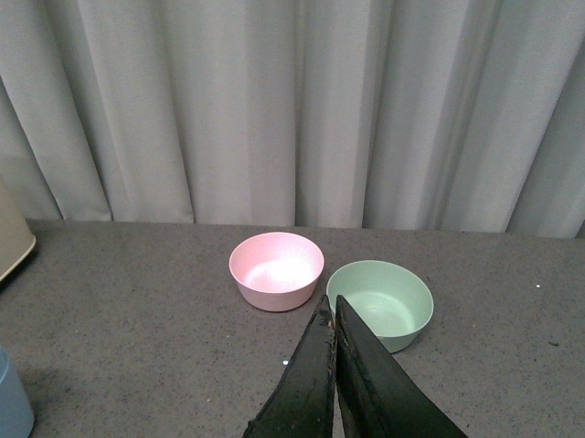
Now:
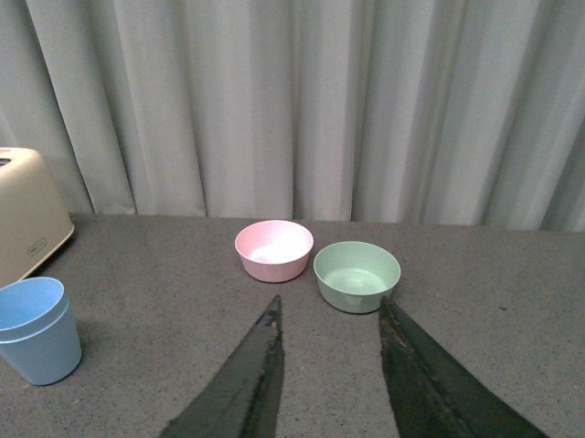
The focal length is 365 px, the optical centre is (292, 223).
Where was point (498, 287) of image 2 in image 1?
[544, 315]
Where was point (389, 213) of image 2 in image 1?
[407, 218]
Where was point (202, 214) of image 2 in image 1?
[190, 221]
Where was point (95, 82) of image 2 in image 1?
[53, 64]
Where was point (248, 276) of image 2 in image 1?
[245, 304]
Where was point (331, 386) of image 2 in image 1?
out of view
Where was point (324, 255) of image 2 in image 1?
[338, 277]
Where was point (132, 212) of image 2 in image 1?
[107, 218]
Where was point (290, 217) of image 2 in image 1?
[292, 224]
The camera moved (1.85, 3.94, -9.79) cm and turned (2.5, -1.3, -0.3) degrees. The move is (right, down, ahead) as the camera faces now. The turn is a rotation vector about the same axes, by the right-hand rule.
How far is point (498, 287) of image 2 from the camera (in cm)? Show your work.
In image 1: (544, 315)
Lens distortion: small
With the camera's turn undone = (544, 315) rotated by (-2.5, 1.3, 0.3) degrees = (559, 335)
Parallax in x = 559 - 498 = 61 px
Pixels from centre = 559 - 292 = 267 px
Depth = (focal length · move right - pixels from centre · move ahead) / parallax = (365 · 1.85 - 267 · (-9.79)) / 61 = (675.25 - (-2613.93)) / 61 = 3289.18 / 61 = 53.9 cm
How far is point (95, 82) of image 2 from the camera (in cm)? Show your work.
In image 1: (53, 64)
Lens distortion: small
With the camera's turn undone = (53, 64) rotated by (-2.5, 1.3, 0.3) degrees = (69, 84)
Parallax in x = 69 - 95 = -26 px
Pixels from centre = 69 - 292 = -223 px
Depth = (focal length · move right - pixels from centre · move ahead) / parallax = (365 · 1.85 - (-223) · (-9.79)) / (-26) = (675.25 - 2183.17) / (-26) = -1507.92 / (-26) = 58.0 cm
